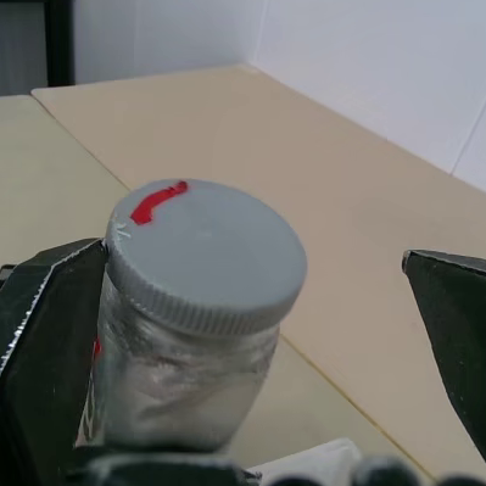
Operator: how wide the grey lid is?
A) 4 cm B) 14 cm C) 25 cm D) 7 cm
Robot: A
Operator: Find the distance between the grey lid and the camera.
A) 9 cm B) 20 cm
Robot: A
